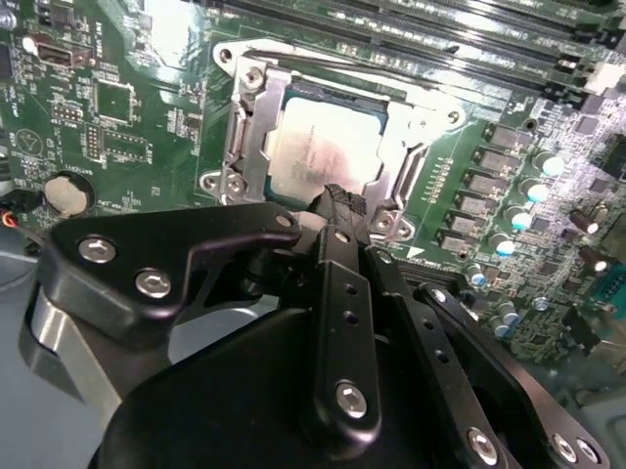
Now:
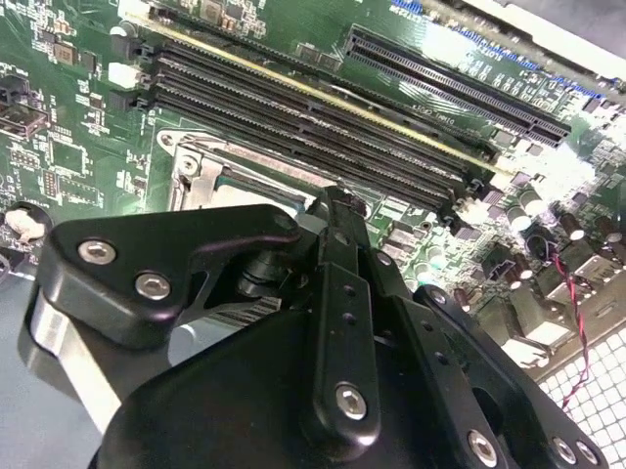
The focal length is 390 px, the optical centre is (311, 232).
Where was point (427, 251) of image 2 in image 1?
[534, 161]
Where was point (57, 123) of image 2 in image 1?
[102, 59]
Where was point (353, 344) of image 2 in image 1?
on the gripper
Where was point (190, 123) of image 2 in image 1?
[250, 31]
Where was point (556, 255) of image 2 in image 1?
out of view
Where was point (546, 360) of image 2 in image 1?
out of view
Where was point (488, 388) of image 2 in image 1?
on the gripper
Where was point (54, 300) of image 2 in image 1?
on the gripper
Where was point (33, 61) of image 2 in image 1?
out of view
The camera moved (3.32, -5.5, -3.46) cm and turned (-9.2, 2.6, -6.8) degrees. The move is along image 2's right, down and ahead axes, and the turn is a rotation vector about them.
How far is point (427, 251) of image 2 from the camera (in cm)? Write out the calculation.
Same point in image 1: (534, 161)
Lens distortion: small
With the camera's turn undone = (534, 161) rotated by (9.2, -2.6, 6.8) degrees = (529, 123)
Disparity in y = 123 - 251 = -128 px
Pixels from centre = 123 - 232 = -109 px
Depth = (focal length × move down - pixels from centre × move ahead) / disparity = (390 × (-5.5) - (-109) × (-3.46)) / (-128) = (-2145 - 377.14) / (-128) = -2522.14 / (-128) = 19.7 cm
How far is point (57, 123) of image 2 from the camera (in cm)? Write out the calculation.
Same point in image 1: (102, 59)
Lens distortion: small
With the camera's turn undone = (102, 59) rotated by (9.2, -2.6, 6.8) degrees = (85, -57)
Disparity in y = -57 - 123 = -180 px
Pixels from centre = -57 - 232 = -289 px
Depth = (focal length × move down - pixels from centre × move ahead) / disparity = (390 × (-5.5) - (-289) × (-3.46)) / (-180) = (-2145 - 999.94) / (-180) = -3144.94 / (-180) = 17.5 cm
